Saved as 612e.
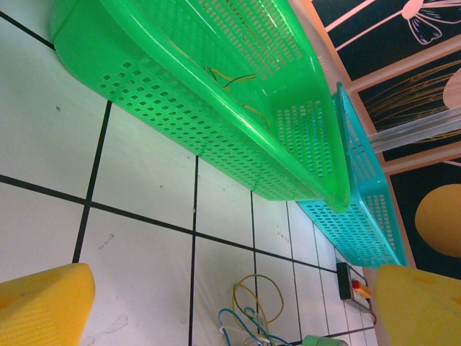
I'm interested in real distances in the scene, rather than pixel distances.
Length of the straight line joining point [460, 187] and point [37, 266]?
~86.3 centimeters.
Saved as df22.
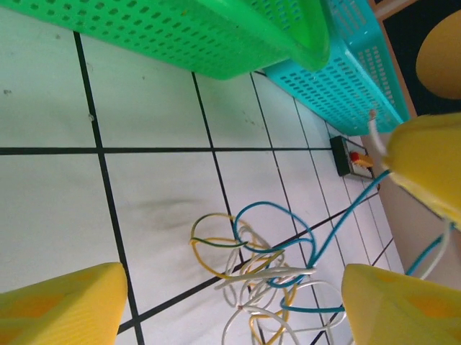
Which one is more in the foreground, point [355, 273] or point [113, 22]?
Point [355, 273].
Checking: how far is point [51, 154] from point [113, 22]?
~8.2 centimeters.
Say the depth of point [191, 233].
~20.2 centimeters.
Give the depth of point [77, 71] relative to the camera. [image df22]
~17.2 centimeters.
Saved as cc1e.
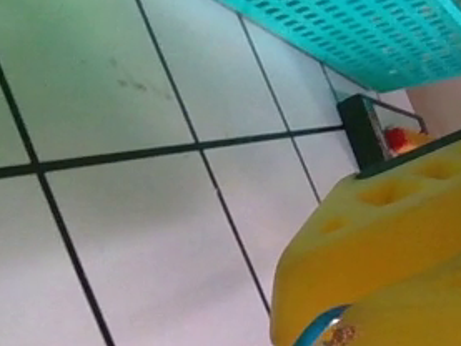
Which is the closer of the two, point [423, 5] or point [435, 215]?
Point [435, 215].
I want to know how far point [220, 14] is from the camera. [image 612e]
~36.4 centimeters.
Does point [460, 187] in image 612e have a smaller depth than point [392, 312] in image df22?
No.
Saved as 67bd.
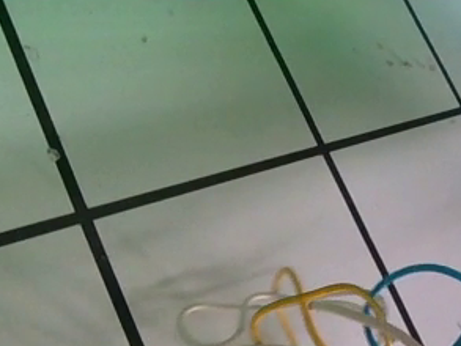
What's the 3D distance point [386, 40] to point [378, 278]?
~12.3 centimeters.
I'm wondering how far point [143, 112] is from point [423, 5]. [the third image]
~19.5 centimeters.
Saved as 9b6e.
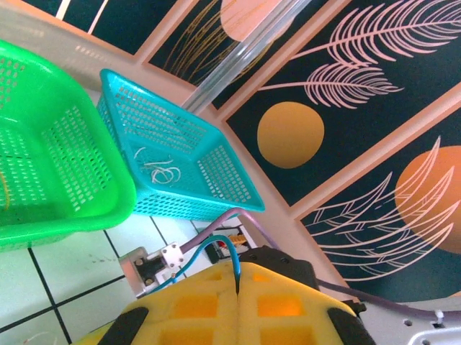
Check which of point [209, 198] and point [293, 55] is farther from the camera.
Point [293, 55].
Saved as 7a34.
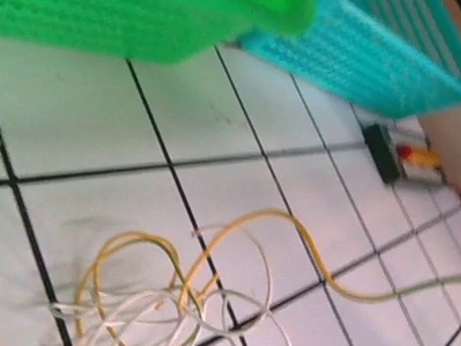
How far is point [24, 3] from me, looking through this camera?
~22.7 centimeters.
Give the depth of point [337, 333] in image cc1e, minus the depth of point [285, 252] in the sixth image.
-28.2 centimeters.
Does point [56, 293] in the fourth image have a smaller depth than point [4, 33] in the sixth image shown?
Yes.
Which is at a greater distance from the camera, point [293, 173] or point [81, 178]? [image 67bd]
Point [293, 173].
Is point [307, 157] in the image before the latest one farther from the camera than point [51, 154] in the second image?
Yes.
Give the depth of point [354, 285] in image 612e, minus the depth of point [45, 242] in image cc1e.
32.6 centimeters.
